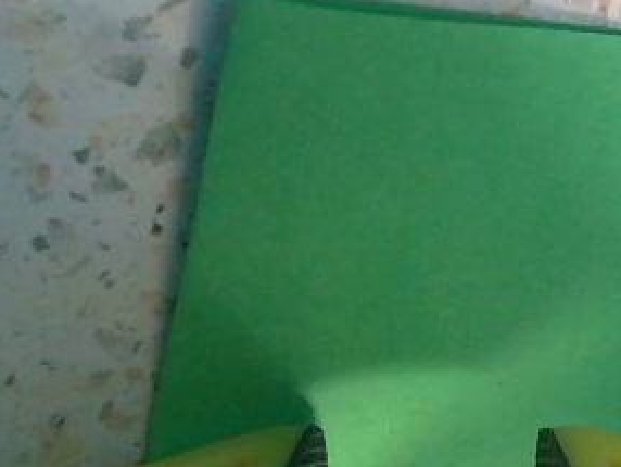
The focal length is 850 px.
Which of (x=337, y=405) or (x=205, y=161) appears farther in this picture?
(x=337, y=405)

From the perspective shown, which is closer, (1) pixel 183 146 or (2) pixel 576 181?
(1) pixel 183 146

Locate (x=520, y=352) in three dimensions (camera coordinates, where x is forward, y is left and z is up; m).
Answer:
(0.110, -0.028, -0.016)

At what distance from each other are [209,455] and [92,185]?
30 mm

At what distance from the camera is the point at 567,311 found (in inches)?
4.42

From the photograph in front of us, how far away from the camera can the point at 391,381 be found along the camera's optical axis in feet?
0.324

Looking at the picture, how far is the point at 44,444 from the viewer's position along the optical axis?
7.7 cm

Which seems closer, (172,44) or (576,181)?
(172,44)

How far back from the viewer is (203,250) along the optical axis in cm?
7.7

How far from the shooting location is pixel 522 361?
11.1 cm

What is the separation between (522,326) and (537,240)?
0.013m

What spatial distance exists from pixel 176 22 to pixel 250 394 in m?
0.039

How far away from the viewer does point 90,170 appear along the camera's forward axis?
0.225 ft

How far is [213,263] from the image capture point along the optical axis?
7.8cm

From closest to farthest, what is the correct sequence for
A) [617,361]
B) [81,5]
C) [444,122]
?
1. [81,5]
2. [444,122]
3. [617,361]

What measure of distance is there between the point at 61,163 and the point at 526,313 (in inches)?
2.50

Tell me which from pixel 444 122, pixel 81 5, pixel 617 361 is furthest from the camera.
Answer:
pixel 617 361

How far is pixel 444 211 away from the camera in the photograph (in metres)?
0.091

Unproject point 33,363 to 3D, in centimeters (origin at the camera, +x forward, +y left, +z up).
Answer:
(7.3, 2.2, -1.0)

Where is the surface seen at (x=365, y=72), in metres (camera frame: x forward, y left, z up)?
(0.077, -0.005, 0.015)

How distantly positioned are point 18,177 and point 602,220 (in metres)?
0.073

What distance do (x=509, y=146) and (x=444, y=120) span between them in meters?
0.011

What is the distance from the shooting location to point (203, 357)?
82 millimetres
